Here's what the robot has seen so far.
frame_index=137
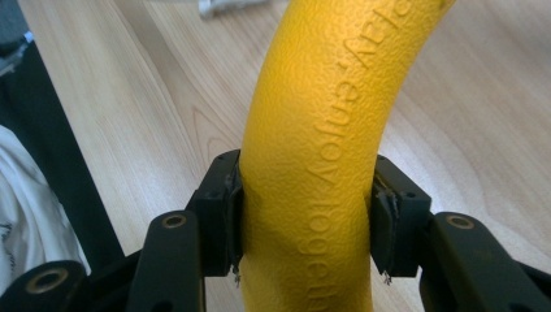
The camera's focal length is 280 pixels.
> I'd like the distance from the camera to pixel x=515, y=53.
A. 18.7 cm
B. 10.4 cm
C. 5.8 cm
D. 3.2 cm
A
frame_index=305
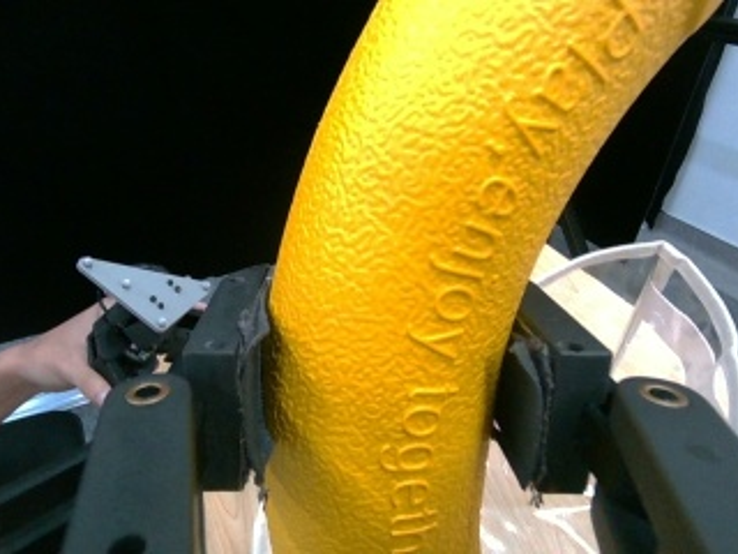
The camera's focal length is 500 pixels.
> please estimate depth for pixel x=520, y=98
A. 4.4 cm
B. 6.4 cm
B
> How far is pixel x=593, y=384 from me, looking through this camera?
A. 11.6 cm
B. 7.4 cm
B
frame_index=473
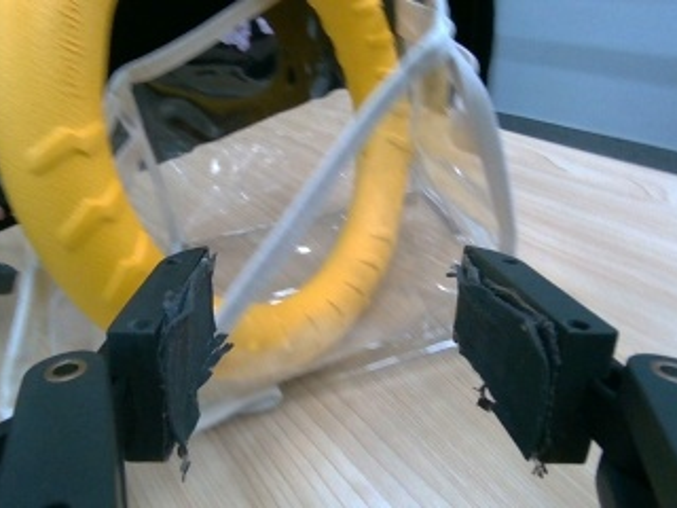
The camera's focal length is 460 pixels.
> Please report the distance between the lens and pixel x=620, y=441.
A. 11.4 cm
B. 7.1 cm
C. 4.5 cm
B
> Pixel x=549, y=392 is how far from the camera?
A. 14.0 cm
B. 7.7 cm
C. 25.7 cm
B
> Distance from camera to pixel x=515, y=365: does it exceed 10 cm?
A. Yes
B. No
B
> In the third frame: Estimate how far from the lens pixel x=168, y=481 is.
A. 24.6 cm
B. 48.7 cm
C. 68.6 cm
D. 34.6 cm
A
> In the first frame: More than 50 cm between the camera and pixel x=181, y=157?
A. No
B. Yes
A
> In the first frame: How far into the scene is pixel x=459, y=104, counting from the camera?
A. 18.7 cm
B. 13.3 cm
A
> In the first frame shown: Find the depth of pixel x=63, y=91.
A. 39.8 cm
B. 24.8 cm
B
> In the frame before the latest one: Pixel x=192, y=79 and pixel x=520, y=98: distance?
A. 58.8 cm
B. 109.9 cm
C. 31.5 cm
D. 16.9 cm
B
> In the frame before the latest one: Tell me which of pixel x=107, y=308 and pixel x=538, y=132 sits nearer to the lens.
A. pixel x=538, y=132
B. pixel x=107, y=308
A
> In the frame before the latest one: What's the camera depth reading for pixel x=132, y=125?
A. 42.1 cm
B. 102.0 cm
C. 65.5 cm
B
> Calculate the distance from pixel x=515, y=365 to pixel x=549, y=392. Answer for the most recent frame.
0.9 cm
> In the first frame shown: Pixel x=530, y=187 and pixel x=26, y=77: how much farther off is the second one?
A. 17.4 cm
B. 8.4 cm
A
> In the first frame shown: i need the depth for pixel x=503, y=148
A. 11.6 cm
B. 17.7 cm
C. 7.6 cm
B
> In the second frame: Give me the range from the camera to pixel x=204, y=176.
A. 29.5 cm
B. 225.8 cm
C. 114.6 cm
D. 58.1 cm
C
